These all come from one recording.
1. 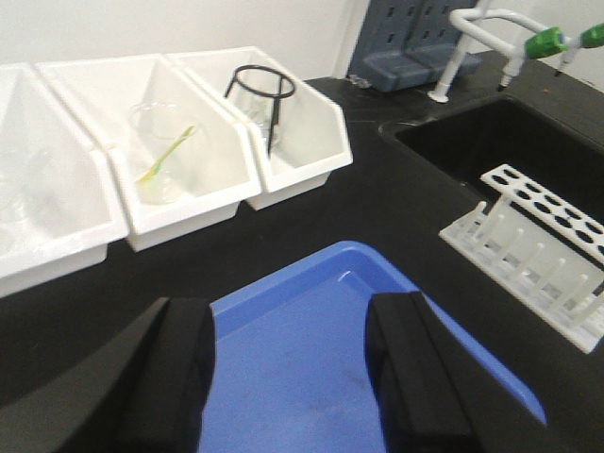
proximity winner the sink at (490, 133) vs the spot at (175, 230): spot at (175, 230)
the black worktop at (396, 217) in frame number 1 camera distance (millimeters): 657
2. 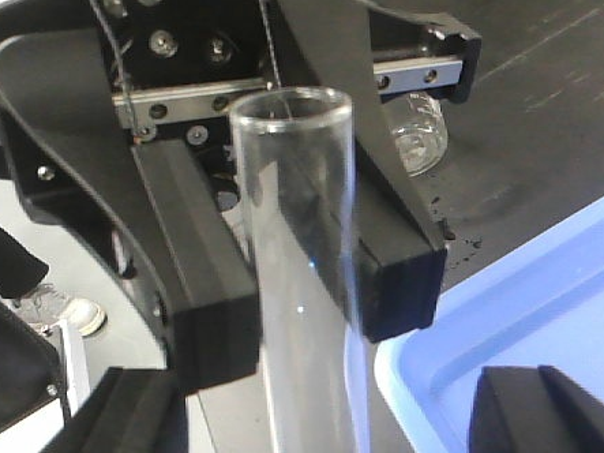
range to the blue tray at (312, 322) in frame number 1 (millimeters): 480
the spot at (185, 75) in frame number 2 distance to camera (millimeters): 158
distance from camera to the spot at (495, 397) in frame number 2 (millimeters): 101
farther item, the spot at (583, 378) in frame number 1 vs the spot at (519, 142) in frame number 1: spot at (519, 142) in frame number 1
